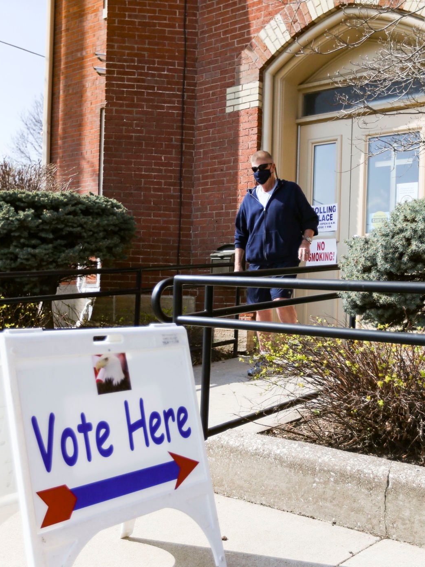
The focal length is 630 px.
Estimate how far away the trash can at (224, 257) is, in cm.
749.6
